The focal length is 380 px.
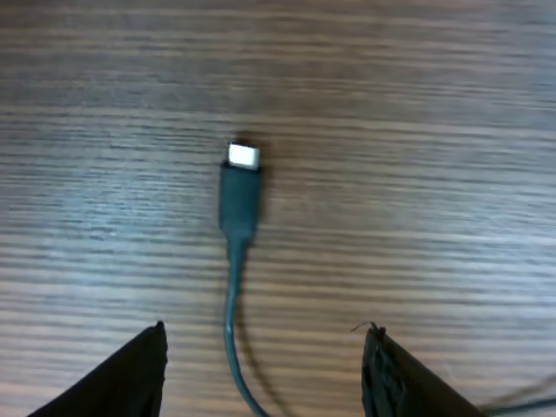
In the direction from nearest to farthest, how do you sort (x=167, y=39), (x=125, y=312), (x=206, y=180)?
(x=167, y=39) < (x=206, y=180) < (x=125, y=312)

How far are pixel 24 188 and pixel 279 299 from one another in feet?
0.309

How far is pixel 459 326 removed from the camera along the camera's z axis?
0.473 ft

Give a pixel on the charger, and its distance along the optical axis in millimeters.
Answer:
(239, 206), 115 millimeters

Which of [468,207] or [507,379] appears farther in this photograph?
[507,379]

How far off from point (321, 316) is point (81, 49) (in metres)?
0.117

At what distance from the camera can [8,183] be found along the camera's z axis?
117mm

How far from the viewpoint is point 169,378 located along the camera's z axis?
0.171 meters

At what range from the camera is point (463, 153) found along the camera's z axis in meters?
0.107

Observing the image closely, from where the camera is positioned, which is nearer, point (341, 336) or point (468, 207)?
point (468, 207)

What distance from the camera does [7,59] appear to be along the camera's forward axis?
9.6 cm

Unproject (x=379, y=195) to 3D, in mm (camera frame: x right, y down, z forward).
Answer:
(31, -4, 115)

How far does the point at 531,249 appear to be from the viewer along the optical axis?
0.124m

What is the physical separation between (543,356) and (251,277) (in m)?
0.121

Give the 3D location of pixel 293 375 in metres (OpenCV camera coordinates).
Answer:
(0.007, 0.074, 0.165)

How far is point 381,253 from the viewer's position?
0.415 feet

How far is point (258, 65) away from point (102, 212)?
0.070m

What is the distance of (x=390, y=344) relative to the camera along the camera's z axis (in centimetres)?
8.1
